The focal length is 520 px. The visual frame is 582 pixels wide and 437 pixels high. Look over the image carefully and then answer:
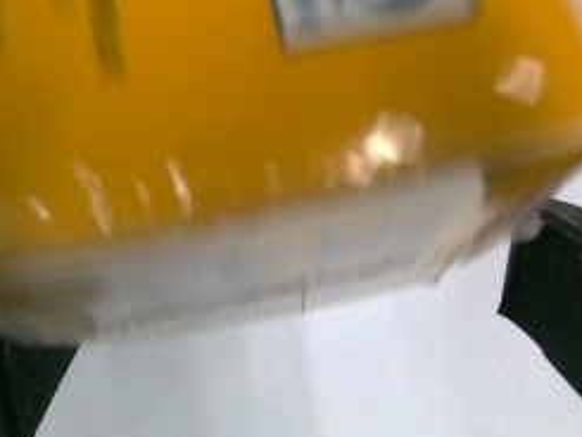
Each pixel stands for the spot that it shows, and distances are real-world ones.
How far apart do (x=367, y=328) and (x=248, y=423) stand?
75mm

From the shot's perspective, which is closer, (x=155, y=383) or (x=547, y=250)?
(x=547, y=250)

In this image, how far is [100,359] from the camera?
9.69 inches

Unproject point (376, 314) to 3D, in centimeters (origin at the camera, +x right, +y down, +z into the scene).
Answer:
(4.1, 4.6, 25.3)

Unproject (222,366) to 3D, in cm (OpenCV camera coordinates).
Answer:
(-3.4, 7.2, 25.1)

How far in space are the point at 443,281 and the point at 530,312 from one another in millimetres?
164

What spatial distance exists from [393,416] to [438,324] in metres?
0.052

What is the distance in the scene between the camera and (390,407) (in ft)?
0.856

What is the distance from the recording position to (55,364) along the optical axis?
0.084 meters

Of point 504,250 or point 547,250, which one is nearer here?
point 547,250

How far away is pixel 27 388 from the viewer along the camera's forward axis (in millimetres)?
74

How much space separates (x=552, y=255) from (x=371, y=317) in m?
0.171

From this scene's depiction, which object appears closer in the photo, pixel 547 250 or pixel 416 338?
pixel 547 250

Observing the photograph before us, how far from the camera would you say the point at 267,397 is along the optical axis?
10.05 inches

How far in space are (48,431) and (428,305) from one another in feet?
0.640

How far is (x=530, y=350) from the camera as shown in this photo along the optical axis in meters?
0.262

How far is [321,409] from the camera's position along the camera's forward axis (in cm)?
25.8

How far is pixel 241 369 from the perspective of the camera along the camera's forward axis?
9.93 inches

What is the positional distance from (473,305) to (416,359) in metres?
0.039

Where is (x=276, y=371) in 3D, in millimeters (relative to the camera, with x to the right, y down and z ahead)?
(-7, 75, 254)

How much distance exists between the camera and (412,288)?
25.3cm
